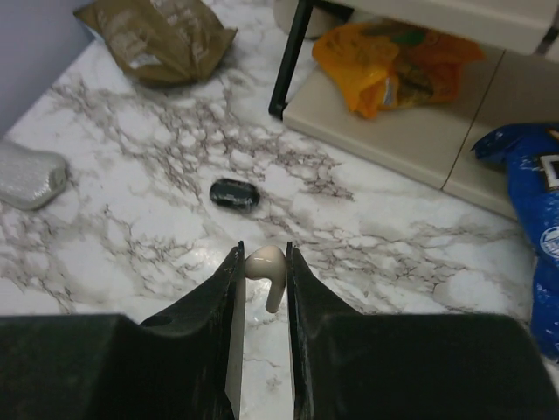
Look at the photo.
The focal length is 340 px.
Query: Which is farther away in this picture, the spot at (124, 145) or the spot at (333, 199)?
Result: The spot at (124, 145)
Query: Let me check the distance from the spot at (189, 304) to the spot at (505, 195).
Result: About 41.6 centimetres
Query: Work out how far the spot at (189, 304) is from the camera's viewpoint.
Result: About 8.7 centimetres
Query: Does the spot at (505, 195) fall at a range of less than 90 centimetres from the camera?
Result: Yes
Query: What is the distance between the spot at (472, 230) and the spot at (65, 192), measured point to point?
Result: About 55.4 centimetres
